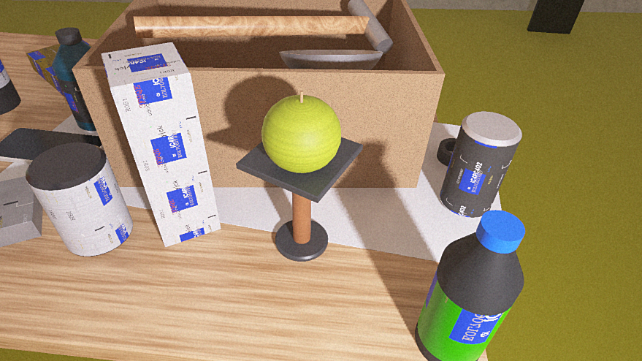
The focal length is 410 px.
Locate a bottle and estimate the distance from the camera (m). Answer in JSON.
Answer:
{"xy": [471, 291], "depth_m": 0.305}

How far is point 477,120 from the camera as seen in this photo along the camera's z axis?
474mm

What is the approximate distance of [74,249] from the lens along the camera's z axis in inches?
17.85

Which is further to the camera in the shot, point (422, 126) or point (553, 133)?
point (553, 133)

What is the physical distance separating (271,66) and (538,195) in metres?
1.549

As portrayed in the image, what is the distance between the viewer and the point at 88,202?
1.362 ft

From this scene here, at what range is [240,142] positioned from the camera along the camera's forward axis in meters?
0.506

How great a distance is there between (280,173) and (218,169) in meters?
0.184

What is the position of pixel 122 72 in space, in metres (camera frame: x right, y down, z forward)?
(-0.173, -0.094, 0.359)

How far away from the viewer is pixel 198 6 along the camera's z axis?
2.230ft

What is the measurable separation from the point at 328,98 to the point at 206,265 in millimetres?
233

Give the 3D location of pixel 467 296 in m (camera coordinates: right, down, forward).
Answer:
(0.109, 0.086, 0.307)

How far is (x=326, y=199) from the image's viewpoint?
0.543 metres

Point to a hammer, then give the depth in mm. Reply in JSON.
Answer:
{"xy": [268, 25], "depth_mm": 551}

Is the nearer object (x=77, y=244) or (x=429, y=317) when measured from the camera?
(x=429, y=317)

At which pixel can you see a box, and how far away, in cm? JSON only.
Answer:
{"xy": [164, 137], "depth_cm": 38.9}

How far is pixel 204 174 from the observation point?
43.7 cm

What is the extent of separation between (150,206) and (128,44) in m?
0.225

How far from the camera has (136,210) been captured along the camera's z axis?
519 mm

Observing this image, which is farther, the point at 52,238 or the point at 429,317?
the point at 52,238

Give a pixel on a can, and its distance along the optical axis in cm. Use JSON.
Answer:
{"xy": [479, 163], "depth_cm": 46.5}
